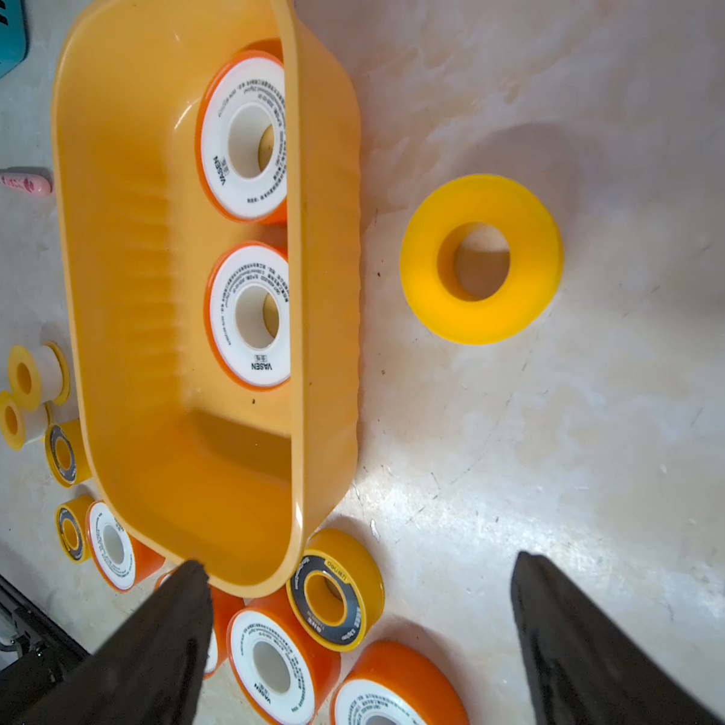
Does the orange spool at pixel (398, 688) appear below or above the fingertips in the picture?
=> below
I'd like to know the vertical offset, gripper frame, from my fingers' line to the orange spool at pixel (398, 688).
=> down by 14.2 cm
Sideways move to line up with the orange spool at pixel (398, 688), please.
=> right by 1.6 cm
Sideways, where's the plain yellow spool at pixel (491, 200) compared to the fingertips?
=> right by 4.4 cm
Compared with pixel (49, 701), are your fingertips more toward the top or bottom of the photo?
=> top
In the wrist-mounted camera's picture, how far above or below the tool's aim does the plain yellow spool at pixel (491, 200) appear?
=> up by 6.8 cm
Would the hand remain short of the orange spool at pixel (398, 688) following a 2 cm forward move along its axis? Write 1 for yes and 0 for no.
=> 1
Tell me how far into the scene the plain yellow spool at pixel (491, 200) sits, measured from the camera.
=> 14.5 cm
